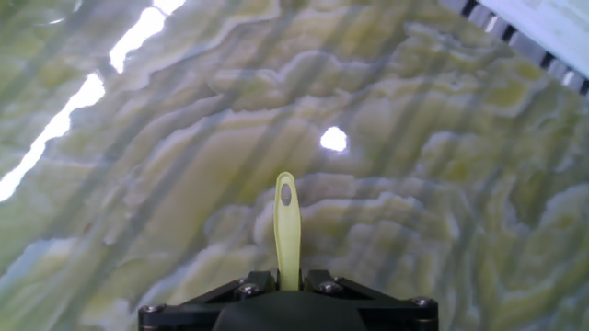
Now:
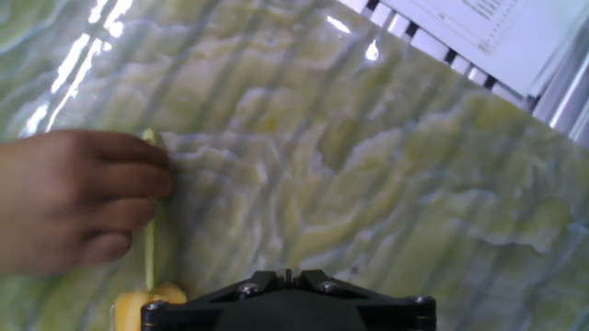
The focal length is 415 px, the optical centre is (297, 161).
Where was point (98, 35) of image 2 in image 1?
[270, 63]
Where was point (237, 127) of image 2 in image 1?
[423, 173]
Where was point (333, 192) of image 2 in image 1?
[531, 252]
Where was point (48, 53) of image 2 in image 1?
[211, 77]
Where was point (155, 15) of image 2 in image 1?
[334, 48]
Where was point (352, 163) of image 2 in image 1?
[547, 219]
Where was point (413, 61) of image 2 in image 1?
out of view
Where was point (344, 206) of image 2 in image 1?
[544, 269]
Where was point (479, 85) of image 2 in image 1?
out of view
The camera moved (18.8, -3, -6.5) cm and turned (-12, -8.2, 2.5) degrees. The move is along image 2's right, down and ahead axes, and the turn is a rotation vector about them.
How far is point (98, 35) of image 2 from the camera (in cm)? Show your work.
Match in image 1: (270, 63)
Lens distortion: small
With the camera's turn undone = (270, 63) rotated by (12, 8.2, -2.5) degrees = (323, -35)
Shift in x = 323 - 98 = 225 px
Pixels from centre = 323 - 297 = 26 px
Depth = (focal length × move right - pixels from centre × move ahead) / shift = (415 × 18.8 - 26 × (-6.5)) / 225 = (7802 - (-169)) / 225 = 7971 / 225 = 35.4 cm
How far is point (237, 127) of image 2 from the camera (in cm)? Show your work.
Match in image 1: (423, 173)
Lens distortion: small
With the camera's turn undone = (423, 173) rotated by (12, 8.2, -2.5) degrees = (493, 76)
Shift in x = 493 - 237 = 256 px
Pixels from centre = 493 - 297 = 196 px
Depth = (focal length × move right - pixels from centre × move ahead) / shift = (415 × 18.8 - 196 × (-6.5)) / 256 = (7802 - (-1274)) / 256 = 9076 / 256 = 35.5 cm
